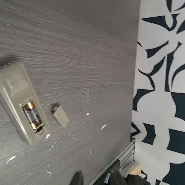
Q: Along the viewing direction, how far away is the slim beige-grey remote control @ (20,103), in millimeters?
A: approximately 230 mm
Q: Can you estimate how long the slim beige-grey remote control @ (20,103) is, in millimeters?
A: approximately 130 mm
